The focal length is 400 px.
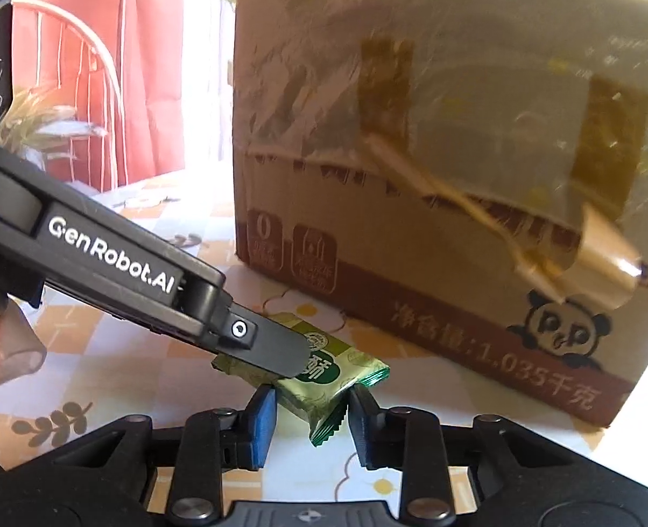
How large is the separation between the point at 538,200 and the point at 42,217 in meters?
0.18

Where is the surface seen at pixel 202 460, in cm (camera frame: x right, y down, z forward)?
(-2.3, 3.8, 6.8)

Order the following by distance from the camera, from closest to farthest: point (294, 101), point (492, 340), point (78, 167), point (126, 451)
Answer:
point (126, 451), point (492, 340), point (294, 101), point (78, 167)

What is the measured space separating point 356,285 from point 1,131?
0.48m

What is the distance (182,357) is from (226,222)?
205 mm

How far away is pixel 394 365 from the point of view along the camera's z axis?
22.1 centimetres

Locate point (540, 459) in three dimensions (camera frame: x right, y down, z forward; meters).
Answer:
(0.047, 0.040, 0.069)

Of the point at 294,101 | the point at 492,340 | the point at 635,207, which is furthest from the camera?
the point at 294,101

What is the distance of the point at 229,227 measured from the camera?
38.6 centimetres

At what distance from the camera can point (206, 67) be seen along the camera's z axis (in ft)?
1.95

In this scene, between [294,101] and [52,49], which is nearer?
[294,101]

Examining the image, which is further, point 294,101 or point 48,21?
point 48,21

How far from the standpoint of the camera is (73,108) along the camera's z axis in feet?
1.46

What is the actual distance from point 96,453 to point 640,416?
0.27m

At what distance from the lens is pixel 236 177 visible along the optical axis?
28.2 cm

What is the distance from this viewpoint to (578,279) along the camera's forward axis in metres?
0.12

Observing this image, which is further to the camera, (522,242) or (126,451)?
(522,242)

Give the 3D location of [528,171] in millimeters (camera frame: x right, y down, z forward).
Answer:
(91, -42, 161)

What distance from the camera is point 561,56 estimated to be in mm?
133

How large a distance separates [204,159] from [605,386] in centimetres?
65.2

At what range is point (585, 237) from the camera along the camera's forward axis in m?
0.11

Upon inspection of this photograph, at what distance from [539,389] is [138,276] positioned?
20.2 cm

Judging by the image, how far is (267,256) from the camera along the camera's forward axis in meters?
0.29
